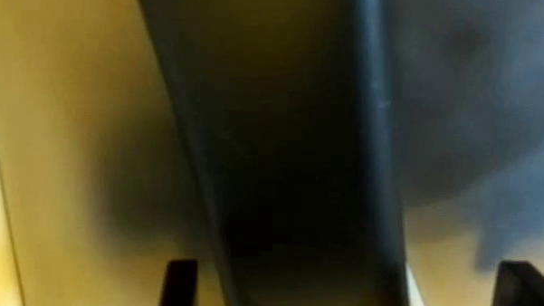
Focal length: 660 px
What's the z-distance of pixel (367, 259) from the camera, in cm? 15.5
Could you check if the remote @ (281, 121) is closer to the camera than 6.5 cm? no
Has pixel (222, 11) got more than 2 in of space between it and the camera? yes
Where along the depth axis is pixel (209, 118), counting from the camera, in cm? 14.3
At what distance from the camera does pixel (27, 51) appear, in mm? 151
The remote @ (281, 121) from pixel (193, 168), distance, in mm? 25
